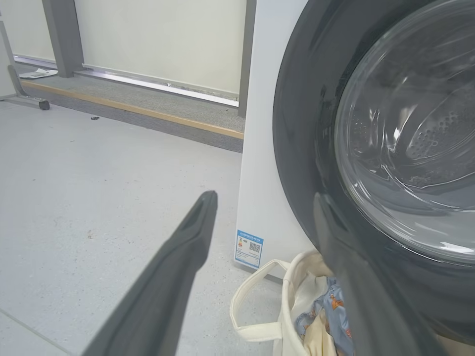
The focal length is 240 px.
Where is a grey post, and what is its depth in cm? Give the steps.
Location: (63, 34)
Opposite edges: (50, 39), (79, 34)
Size in pixels = √((79 − 50)² + (39 − 34)²) = 29 px
True size ≈ 15.6 cm
Distance from the camera = focal length × true size / size in pixels = 240 × 15.6 / 29 = 129.1 cm
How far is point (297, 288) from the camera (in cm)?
44.1
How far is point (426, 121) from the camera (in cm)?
35.8
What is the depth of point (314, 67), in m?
0.32
